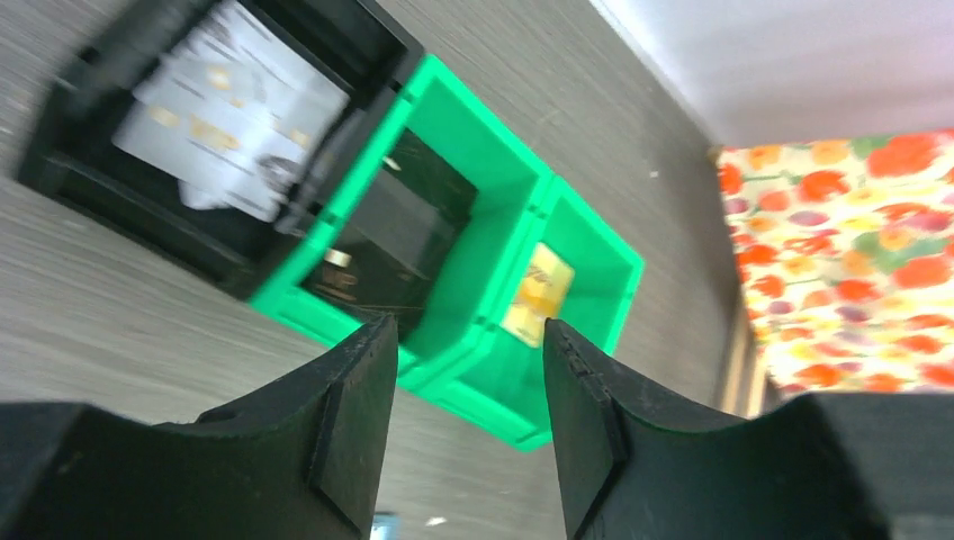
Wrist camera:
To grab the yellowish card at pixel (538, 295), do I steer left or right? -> Right.
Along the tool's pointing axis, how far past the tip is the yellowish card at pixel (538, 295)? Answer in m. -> 0.176m.
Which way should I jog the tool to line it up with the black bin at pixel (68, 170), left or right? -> Left.
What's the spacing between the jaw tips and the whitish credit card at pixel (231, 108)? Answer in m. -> 0.232m.
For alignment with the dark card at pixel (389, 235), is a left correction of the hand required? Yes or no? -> Yes.
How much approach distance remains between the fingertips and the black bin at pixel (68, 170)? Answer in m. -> 0.097m.
